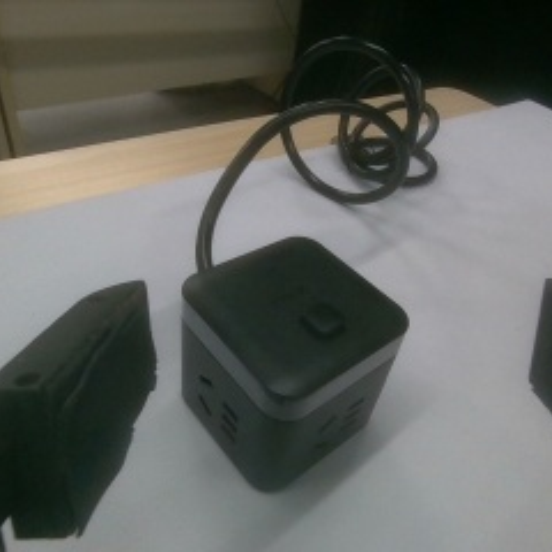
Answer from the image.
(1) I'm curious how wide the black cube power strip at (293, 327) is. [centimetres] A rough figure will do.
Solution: ~8 cm
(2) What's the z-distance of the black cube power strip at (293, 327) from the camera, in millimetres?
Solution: ~155 mm
